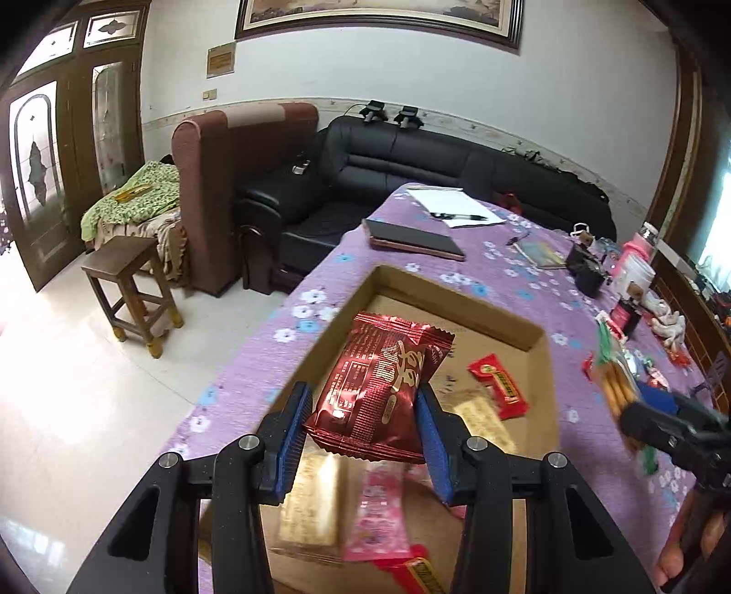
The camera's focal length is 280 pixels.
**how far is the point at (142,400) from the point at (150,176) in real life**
182.3 cm

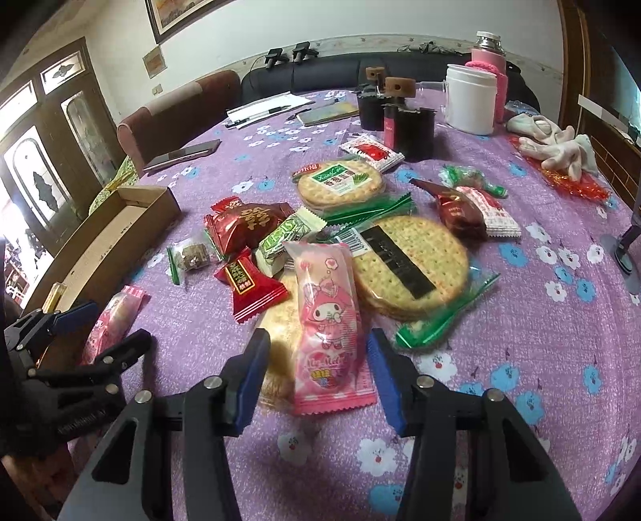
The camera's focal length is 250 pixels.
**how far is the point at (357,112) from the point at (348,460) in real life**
46.5 cm

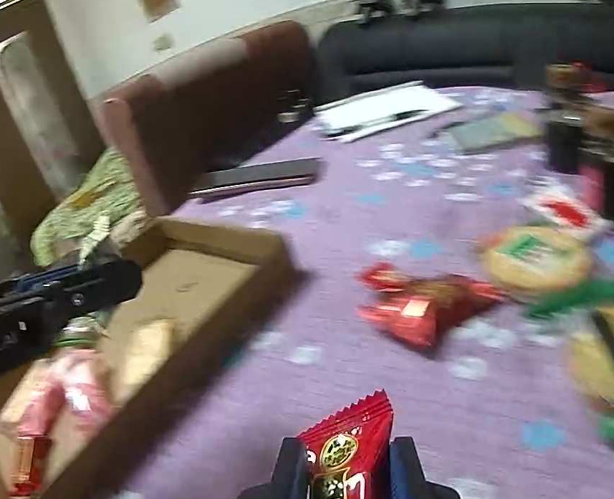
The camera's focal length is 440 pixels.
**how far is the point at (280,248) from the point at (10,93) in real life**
332.2 cm

